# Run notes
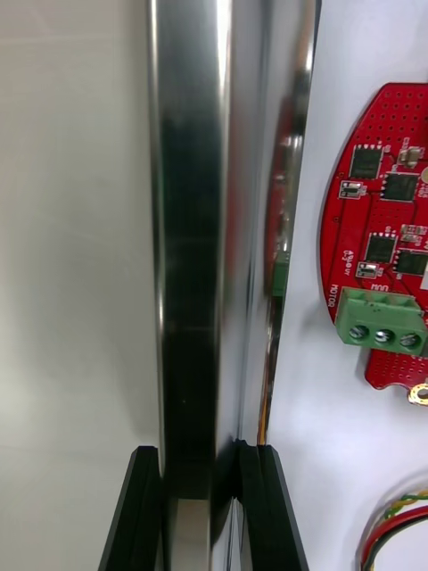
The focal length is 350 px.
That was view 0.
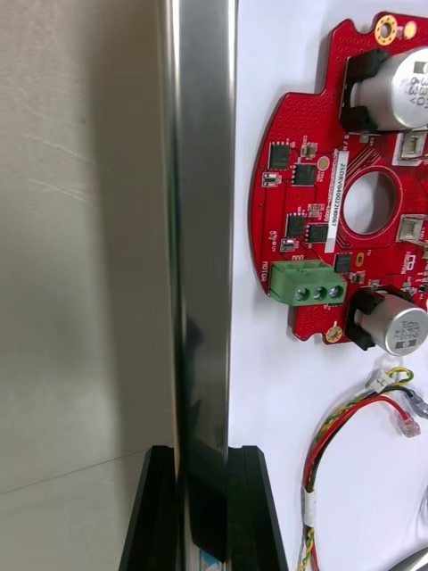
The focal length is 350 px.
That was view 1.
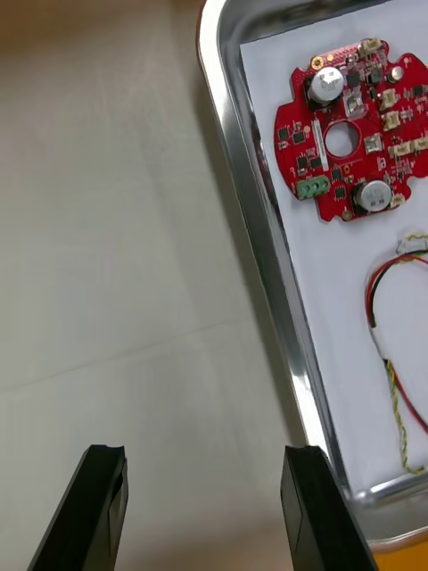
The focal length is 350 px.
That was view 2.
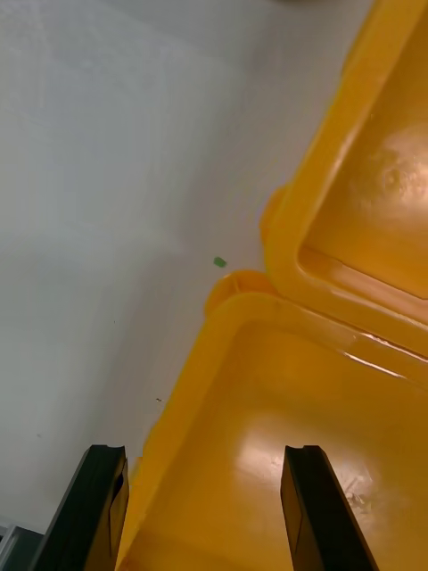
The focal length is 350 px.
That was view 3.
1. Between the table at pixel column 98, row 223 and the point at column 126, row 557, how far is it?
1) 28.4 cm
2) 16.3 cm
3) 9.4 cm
1) 28.4 cm
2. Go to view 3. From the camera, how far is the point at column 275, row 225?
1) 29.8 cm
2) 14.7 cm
2) 14.7 cm
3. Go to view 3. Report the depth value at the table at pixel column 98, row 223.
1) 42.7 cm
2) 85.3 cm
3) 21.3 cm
3) 21.3 cm
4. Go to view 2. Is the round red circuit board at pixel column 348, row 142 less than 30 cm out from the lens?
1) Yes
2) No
1) Yes
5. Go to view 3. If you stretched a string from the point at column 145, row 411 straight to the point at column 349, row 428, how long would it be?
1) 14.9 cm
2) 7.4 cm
1) 14.9 cm
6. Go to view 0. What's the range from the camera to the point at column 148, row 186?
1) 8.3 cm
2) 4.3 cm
1) 8.3 cm
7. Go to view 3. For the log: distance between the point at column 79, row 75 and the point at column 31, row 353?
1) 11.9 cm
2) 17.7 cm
2) 17.7 cm
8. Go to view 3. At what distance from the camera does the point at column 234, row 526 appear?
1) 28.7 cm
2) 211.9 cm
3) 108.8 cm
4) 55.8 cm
1) 28.7 cm
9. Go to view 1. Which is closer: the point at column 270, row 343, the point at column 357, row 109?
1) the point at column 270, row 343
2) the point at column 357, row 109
2) the point at column 357, row 109
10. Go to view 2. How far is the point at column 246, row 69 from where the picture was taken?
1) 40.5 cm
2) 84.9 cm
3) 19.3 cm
3) 19.3 cm
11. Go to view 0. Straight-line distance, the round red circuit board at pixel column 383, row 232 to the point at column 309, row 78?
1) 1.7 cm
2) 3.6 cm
2) 3.6 cm
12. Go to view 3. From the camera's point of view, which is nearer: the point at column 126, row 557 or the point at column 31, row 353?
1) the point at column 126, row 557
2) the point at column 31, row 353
2) the point at column 31, row 353
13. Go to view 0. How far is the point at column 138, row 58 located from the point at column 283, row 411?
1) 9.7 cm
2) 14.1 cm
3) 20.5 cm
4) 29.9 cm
1) 9.7 cm
